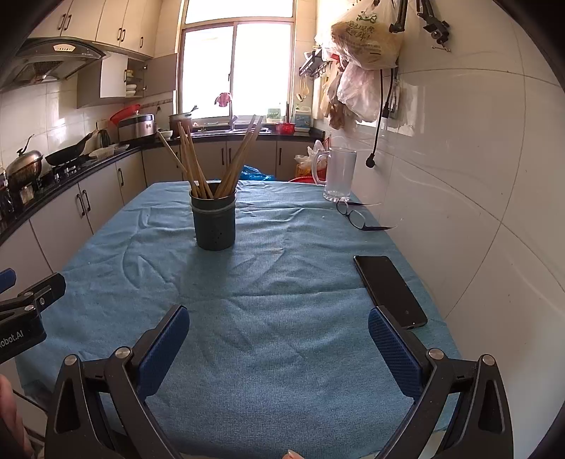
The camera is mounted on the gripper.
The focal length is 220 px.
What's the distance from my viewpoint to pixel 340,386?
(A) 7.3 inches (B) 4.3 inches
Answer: A
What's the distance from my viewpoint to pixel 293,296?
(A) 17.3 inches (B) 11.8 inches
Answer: B
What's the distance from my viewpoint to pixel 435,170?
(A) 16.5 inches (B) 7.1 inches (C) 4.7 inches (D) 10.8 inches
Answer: A
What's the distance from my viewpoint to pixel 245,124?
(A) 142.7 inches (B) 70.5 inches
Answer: B
